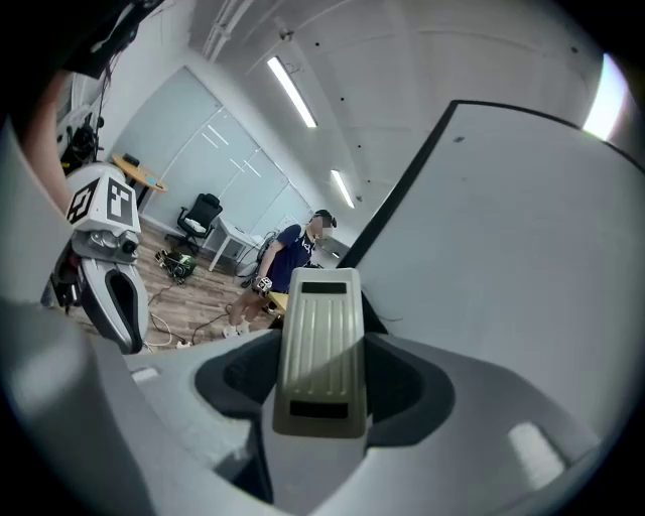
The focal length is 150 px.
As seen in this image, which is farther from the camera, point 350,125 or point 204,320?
point 350,125

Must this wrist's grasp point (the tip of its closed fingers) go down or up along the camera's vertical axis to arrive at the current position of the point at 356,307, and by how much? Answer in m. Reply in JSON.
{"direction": "up", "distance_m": 0.020}

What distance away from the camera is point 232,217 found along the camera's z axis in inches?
122.75

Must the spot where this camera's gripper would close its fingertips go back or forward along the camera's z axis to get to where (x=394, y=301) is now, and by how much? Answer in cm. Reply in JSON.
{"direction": "forward", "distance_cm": 2.2}

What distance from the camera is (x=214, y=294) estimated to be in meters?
1.916

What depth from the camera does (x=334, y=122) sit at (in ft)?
8.360

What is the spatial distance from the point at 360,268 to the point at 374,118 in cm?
322.6

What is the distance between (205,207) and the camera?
2.452 meters

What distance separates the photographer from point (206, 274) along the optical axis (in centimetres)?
218.2

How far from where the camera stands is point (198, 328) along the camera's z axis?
1234 mm

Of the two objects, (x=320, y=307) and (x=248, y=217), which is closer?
(x=320, y=307)

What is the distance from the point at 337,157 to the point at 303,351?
14.302 feet

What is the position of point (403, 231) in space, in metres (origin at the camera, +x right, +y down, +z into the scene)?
(0.087, -0.028, 0.152)

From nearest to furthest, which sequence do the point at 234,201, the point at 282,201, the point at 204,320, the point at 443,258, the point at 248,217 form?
the point at 443,258
the point at 204,320
the point at 234,201
the point at 248,217
the point at 282,201

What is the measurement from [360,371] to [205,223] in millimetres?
3441

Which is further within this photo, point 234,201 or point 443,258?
point 234,201

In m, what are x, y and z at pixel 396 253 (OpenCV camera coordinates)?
(0.075, -0.003, 0.147)

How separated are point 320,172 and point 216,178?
107.94 inches

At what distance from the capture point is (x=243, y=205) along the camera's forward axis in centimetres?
318.2

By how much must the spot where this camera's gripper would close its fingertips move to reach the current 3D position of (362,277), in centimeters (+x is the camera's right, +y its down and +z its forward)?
(4.8, -3.1, 4.9)

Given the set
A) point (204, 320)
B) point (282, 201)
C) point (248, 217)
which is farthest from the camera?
point (282, 201)

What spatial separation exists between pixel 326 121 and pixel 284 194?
201.1 centimetres

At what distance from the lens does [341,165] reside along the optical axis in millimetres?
3750

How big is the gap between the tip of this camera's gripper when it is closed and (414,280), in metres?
0.098

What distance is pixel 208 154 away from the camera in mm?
2196

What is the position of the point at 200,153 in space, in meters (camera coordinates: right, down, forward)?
(-2.331, -1.956, 2.080)

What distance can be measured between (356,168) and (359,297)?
4.245 meters
